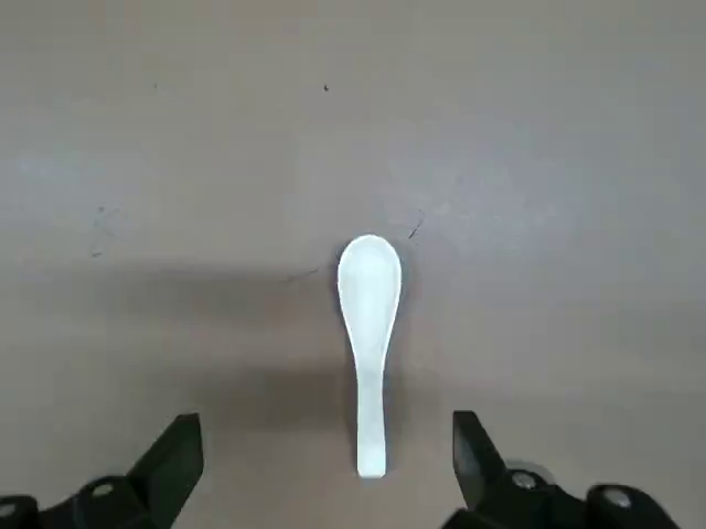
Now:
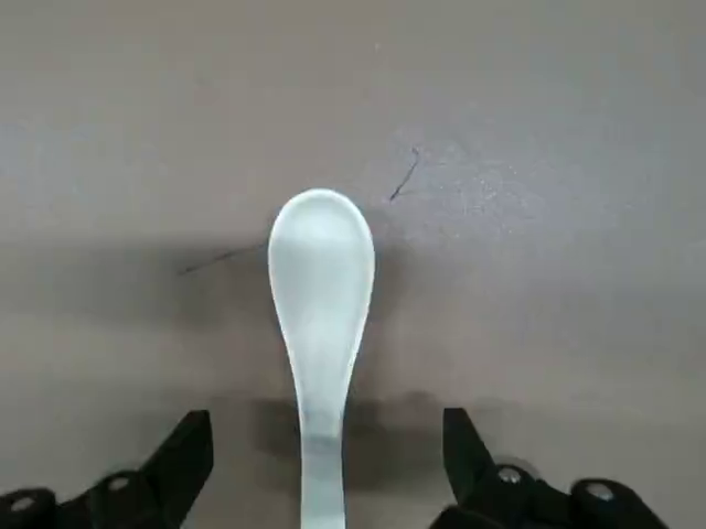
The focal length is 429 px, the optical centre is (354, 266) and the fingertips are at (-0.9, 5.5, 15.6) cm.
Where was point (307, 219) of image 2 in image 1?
[361, 254]
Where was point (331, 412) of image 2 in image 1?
[375, 372]
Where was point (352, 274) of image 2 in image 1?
[389, 290]
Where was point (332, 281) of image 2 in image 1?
[376, 291]
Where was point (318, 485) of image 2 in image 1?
[368, 418]
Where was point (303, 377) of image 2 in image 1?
[359, 353]
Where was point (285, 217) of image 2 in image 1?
[347, 253]
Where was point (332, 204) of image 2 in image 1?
[376, 244]
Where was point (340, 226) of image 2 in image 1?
[381, 259]
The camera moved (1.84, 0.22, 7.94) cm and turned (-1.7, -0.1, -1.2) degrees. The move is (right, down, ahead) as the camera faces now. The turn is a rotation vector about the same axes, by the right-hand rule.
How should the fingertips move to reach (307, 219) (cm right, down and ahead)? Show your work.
In image 1: (361, 254)
Lens distortion: small
Without the rotation = (361, 254) rotated by (1.7, 0.1, 1.2) degrees = (362, 241)
Disparity in x = 362 - 307 = 55 px
Pixels from centre = 362 - 354 = 8 px
Depth = (focal length * move right - pixels from centre * move ahead) / disparity = (429 * 1.84 - 8 * 7.94) / 55 = (789.36 - 63.52) / 55 = 725.84 / 55 = 13.2 cm
Right of the camera = (x - centre x) * depth / focal length = (307 - 354) * 13.2 / 429 = -1.4 cm
Down from the camera = (y - centre y) * depth / focal length = (219 - 266) * 13.2 / 429 = -1.4 cm
Offset = (right, down, depth) - fingertips = (-1.4, -1.4, 13.2) - (-0.9, 5.5, 15.6) = (-0.5, -6.9, -2.4) cm
Between the fingers? no
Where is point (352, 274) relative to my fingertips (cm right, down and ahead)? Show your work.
In image 1: (389, 290)
Lens distortion: small
Without the rotation = (389, 290) rotated by (1.7, 0.1, 1.2) degrees = (389, 278)
Disparity in x = 389 - 352 = 37 px
Pixels from centre = 389 - 354 = 35 px
Depth = (focal length * move right - pixels from centre * move ahead) / disparity = (429 * 1.84 - 35 * 7.94) / 37 = (789.36 - 277.9) / 37 = 511.46 / 37 = 13.8 cm
Right of the camera = (x - centre x) * depth / focal length = (352 - 354) * 13.8 / 429 = -0.1 cm
Down from the camera = (y - centre y) * depth / focal length = (274 - 266) * 13.8 / 429 = 0.3 cm
Offset = (right, down, depth) - fingertips = (-0.1, 0.3, 13.8) - (-0.9, 5.5, 15.6) = (0.8, -5.2, -1.8) cm
Between the fingers? no
